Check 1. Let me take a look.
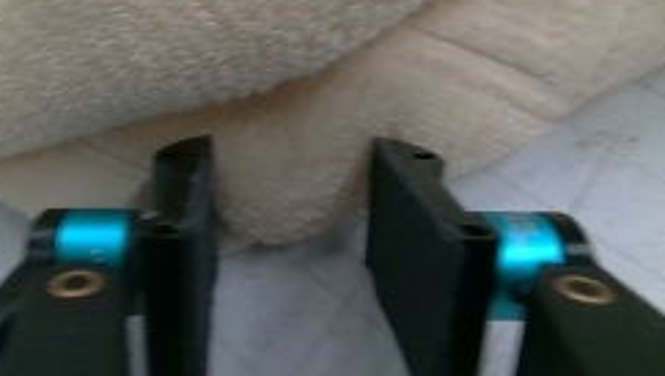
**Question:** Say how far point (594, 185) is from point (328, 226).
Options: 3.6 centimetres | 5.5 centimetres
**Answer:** 5.5 centimetres

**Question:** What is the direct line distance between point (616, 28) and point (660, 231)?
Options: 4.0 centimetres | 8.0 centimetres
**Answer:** 4.0 centimetres

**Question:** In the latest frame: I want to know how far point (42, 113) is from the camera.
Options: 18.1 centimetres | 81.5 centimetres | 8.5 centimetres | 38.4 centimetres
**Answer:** 8.5 centimetres

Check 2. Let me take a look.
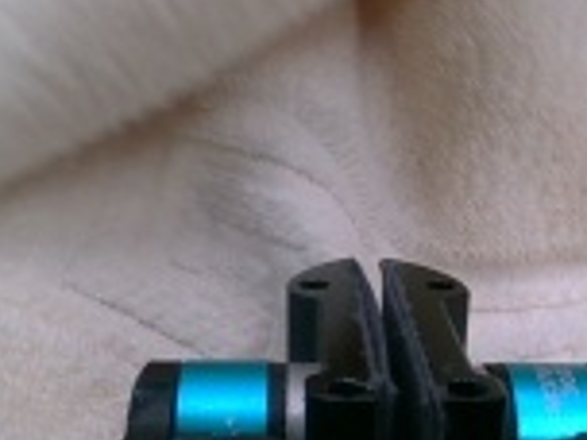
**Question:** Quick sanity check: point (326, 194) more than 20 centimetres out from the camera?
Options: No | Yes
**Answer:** No

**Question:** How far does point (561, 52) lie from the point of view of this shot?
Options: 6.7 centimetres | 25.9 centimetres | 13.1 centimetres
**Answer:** 13.1 centimetres

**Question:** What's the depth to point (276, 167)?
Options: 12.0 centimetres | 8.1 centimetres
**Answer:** 12.0 centimetres

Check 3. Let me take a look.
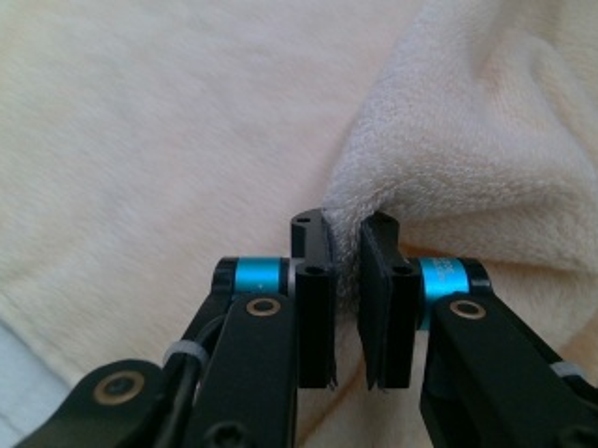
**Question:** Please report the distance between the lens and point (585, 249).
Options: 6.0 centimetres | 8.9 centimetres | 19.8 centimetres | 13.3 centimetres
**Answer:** 13.3 centimetres

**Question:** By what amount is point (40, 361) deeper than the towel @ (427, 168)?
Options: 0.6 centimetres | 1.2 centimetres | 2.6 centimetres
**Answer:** 2.6 centimetres

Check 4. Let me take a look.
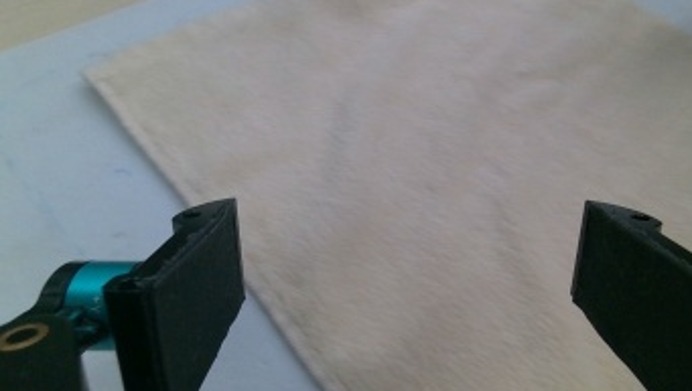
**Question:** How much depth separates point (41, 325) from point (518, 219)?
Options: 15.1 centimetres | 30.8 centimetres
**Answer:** 15.1 centimetres

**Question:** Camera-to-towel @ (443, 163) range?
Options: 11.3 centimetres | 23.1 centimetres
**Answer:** 23.1 centimetres

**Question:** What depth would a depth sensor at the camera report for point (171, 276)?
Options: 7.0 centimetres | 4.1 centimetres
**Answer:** 7.0 centimetres

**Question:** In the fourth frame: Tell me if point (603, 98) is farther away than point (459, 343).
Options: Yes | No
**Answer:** Yes

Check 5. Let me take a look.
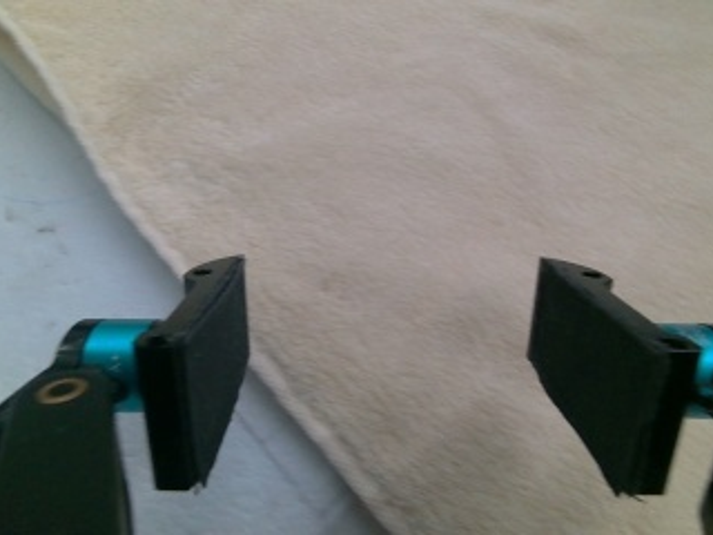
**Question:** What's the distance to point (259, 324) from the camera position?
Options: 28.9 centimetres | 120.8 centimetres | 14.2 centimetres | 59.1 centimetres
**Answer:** 14.2 centimetres

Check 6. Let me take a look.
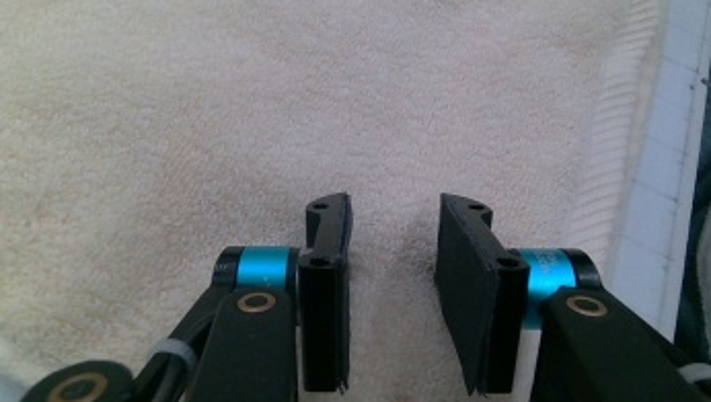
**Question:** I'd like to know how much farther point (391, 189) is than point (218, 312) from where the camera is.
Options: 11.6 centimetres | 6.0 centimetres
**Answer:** 6.0 centimetres

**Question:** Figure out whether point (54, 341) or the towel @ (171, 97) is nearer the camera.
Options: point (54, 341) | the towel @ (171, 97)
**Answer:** point (54, 341)

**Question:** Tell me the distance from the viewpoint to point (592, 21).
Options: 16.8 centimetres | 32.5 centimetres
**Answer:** 16.8 centimetres

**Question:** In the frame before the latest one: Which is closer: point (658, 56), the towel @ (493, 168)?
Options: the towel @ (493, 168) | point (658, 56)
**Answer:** the towel @ (493, 168)

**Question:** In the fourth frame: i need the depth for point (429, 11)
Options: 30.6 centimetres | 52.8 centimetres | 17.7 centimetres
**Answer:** 30.6 centimetres

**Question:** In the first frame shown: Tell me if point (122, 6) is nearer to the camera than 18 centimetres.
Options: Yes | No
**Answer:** Yes

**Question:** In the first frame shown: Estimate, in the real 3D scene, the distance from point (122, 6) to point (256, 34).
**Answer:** 1.9 centimetres

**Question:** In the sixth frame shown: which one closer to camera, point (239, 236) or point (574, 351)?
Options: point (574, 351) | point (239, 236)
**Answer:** point (574, 351)

